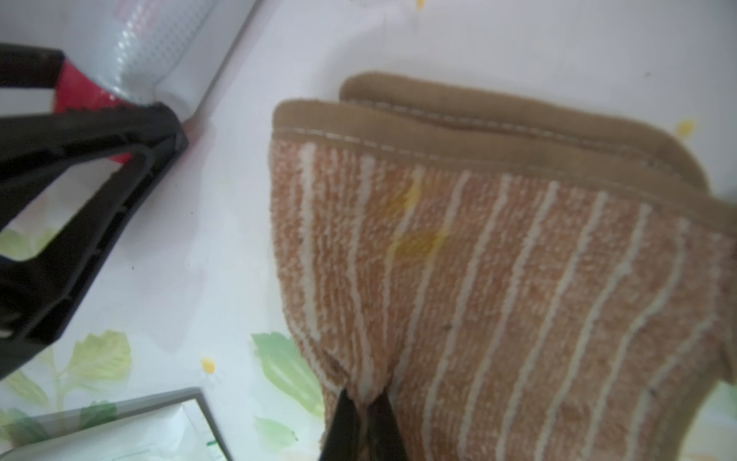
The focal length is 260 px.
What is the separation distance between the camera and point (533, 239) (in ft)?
0.245

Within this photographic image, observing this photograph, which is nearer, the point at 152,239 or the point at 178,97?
the point at 178,97

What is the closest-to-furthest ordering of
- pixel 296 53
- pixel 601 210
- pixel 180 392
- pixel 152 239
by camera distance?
pixel 601 210, pixel 296 53, pixel 152 239, pixel 180 392

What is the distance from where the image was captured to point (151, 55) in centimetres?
8.5

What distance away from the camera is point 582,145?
3.03 inches

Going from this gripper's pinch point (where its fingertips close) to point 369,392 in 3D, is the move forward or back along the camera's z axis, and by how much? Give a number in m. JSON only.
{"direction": "back", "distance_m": 0.018}

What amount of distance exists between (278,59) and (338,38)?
0.024m

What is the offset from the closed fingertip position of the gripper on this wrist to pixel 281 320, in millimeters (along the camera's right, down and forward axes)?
(-40, -13, 29)

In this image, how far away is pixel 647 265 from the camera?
71 mm

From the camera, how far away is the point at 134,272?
0.129 m

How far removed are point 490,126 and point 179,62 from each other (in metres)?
0.107

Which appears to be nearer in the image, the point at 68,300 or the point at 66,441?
the point at 68,300

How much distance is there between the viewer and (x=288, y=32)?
0.093 m

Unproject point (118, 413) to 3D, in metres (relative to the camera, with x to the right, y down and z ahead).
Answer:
(-0.145, 0.098, 0.152)

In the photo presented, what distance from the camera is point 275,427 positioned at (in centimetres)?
14.0

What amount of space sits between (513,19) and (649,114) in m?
0.051

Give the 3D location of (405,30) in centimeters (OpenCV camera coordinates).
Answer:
(1.4, -6.5, 8.7)

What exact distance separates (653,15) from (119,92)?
168 mm

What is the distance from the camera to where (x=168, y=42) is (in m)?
0.085

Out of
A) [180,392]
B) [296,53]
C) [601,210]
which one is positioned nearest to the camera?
[601,210]

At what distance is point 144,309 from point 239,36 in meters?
0.130

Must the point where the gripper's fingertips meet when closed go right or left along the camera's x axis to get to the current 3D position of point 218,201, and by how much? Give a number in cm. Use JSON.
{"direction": "left", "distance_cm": 6.4}

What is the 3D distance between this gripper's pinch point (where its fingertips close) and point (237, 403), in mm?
88

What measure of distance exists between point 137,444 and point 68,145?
170 mm

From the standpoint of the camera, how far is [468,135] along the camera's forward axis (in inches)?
3.10

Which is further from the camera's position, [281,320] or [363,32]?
[281,320]

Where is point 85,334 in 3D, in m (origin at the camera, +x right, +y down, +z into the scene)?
(-0.153, 0.050, 0.142)
